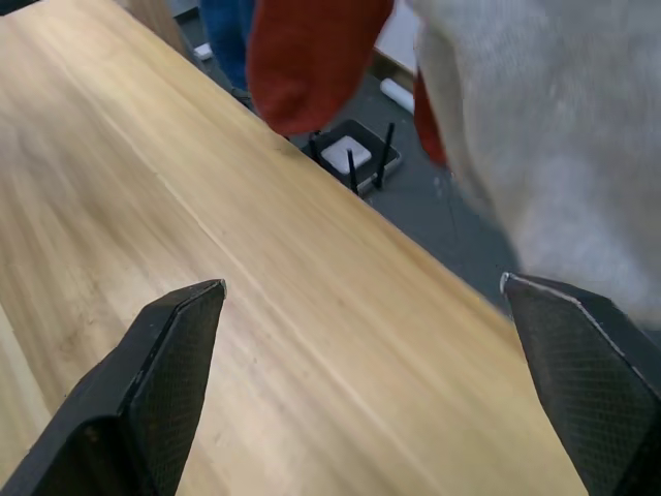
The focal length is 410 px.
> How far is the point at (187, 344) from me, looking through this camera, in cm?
7.9 centimetres
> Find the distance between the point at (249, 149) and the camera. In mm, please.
338 millimetres
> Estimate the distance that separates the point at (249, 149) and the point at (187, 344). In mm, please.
281 millimetres
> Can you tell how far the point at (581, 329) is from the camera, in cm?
7.2 centimetres
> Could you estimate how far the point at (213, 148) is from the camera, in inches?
13.3 inches
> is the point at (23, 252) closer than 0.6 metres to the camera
yes
